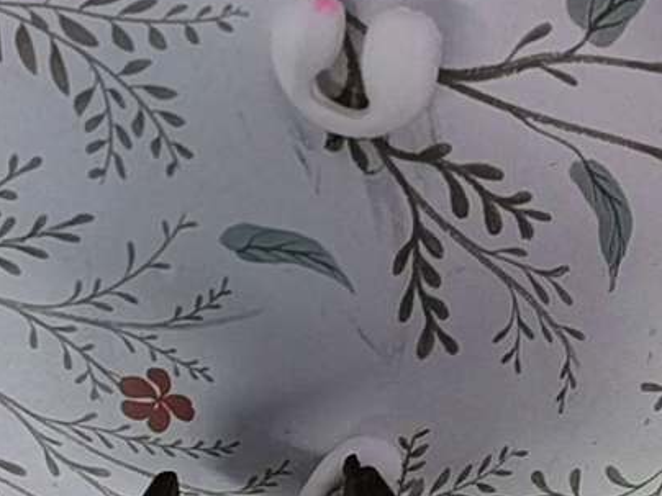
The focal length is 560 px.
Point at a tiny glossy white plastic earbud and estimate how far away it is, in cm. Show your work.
Location: (403, 38)
Endpoints: (272, 52), (436, 84)
Apparent size = √((436 − 272)² + (84 − 52)²) = 167 px
Real size ≈ 2.6 cm
Distance from the camera = focal length × real size / apparent size = 560 × 2.6 / 167 = 8.7 cm
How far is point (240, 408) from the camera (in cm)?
10.2
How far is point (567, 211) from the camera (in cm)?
9.6
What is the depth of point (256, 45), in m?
0.09
